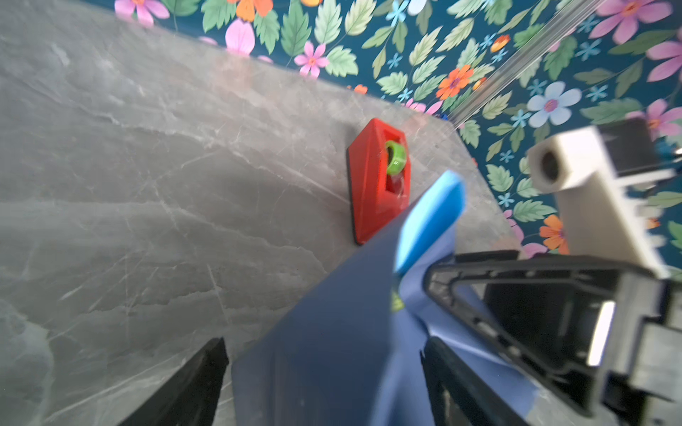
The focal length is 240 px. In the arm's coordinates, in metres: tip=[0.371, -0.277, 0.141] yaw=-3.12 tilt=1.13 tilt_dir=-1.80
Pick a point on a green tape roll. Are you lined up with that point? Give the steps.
Green tape roll: at (396, 149)
Where the gripper would land, going straight down: (247, 372)
Offset right in the picture ≈ 0.121 m
Offset up in the picture ≈ 0.218 m
Picture right, in the arm's axes = (cos(yaw), sin(yaw)) = (cos(-3.12), sin(-3.12)) = (-1.000, -0.022)
Picture up, in the arm's axes = (-sin(yaw), cos(yaw)) = (0.022, -1.000)
Move = offset right × picture right + offset up × picture up = 0.121 × (-1.000, -0.022) + 0.218 × (0.022, -1.000) = (-0.116, -0.221) m
New position = tip + move = (0.371, -0.277) + (-0.116, -0.221) = (0.255, -0.498) m
Length of the move = √((-0.116)² + (-0.221)²) = 0.250 m
Lined up (within 0.02 m)? 0.250 ≥ 0.02, so no
